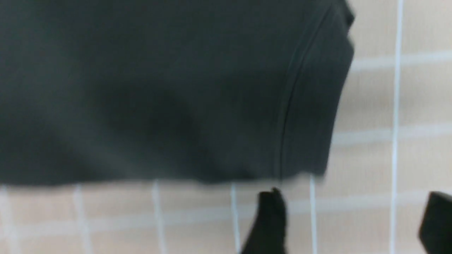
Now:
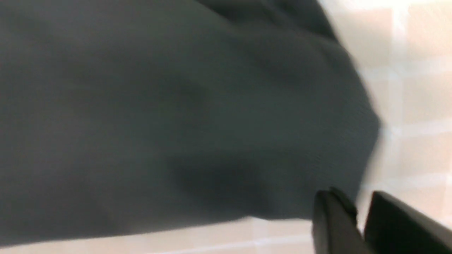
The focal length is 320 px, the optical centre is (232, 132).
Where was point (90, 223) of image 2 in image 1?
out of view
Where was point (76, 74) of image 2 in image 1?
out of view
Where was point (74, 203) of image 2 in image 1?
out of view
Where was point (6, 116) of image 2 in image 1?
out of view
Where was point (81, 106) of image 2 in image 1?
out of view
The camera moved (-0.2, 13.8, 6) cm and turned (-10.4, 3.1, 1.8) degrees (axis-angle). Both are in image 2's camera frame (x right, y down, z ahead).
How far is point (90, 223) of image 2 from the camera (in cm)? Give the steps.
Match in image 1: out of view, so can't triangulate
Depth ≈ 22.1 cm
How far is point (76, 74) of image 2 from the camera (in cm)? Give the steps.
Match in image 1: out of view, so can't triangulate
Depth ≈ 17.7 cm
